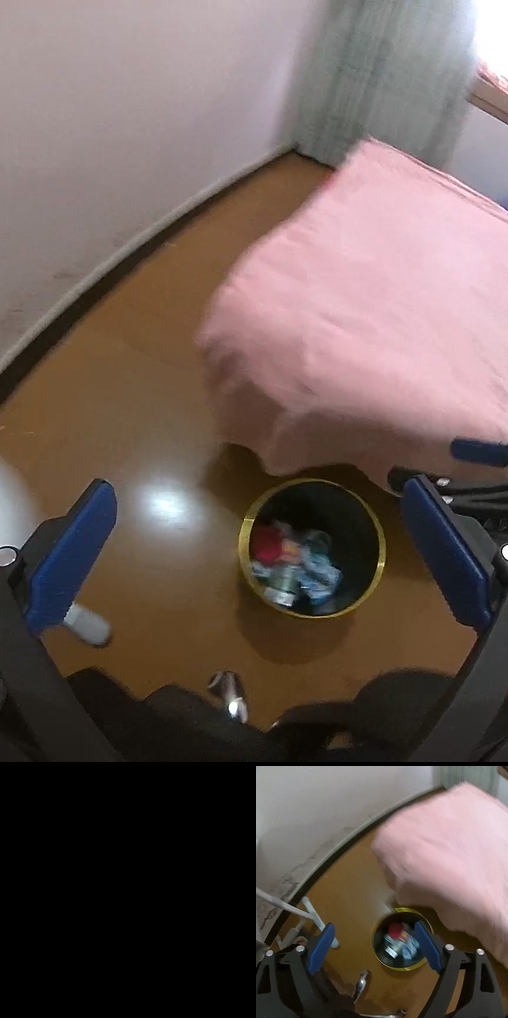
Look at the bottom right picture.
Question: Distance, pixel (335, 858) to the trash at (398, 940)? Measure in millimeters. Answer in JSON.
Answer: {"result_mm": 844}

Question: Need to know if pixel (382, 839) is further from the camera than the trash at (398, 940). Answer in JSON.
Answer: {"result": false}

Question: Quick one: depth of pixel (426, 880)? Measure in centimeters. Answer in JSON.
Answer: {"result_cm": 35.1}

